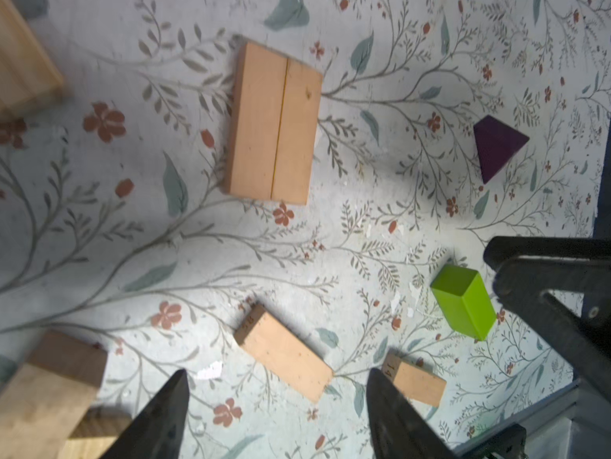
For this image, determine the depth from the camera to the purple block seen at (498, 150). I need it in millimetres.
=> The camera is 270 millimetres from the purple block seen at (498, 150).
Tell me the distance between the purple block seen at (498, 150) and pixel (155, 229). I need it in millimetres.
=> It comes to 299 millimetres.
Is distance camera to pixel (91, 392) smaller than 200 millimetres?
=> Yep
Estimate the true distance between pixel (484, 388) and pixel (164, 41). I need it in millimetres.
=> approx 437 millimetres
